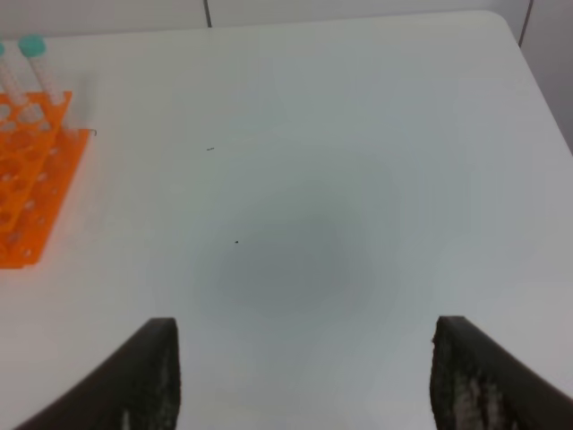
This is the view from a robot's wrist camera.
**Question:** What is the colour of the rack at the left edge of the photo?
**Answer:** Orange

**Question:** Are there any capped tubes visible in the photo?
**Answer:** Yes, capped tubes are visible at the left side.

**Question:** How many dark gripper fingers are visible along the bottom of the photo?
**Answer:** Two gripper fingers

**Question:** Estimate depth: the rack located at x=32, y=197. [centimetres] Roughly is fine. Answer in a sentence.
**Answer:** It's 46 cm away.

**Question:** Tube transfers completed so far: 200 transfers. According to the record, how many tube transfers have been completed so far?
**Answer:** A total of 200 transfers have been completed so far.

